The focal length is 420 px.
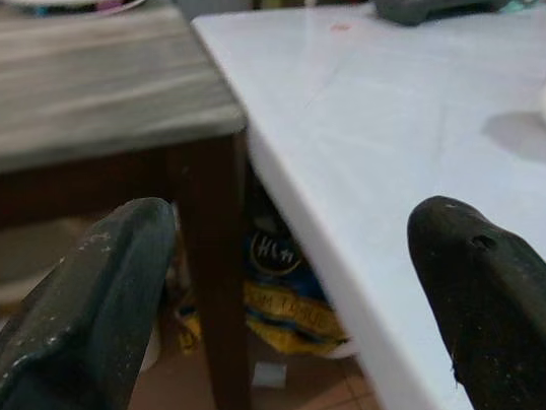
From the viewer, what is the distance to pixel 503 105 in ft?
1.123

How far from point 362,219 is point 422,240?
134 mm

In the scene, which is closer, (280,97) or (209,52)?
(280,97)

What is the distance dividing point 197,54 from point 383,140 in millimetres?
255

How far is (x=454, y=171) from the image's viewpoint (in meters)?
0.266

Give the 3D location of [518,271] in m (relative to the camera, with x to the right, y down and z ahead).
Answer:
(0.040, 0.011, 0.067)

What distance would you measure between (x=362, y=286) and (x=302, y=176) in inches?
3.64

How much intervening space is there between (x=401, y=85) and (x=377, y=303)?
0.256 meters

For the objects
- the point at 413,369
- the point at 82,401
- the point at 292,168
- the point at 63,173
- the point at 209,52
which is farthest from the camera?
the point at 209,52

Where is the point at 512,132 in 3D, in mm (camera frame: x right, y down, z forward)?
(178, -54, 306)

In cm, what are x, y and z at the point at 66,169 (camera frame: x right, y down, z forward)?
(-16.1, -2.7, 31.7)

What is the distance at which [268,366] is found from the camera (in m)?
0.914

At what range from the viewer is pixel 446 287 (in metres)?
0.085

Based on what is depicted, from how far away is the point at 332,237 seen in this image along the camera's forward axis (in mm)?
220

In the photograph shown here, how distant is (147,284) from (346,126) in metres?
0.258

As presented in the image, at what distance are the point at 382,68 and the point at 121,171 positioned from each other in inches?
10.65

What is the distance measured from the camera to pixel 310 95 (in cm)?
36.0

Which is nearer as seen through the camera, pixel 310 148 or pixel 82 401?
pixel 82 401

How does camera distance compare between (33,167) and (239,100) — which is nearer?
(33,167)

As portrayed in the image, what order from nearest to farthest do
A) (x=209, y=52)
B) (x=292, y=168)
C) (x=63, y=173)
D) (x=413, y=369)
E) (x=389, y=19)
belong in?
(x=413, y=369) → (x=292, y=168) → (x=63, y=173) → (x=209, y=52) → (x=389, y=19)

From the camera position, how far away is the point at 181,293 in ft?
3.039

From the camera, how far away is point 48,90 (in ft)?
1.231

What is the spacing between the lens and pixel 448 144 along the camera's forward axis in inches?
11.52
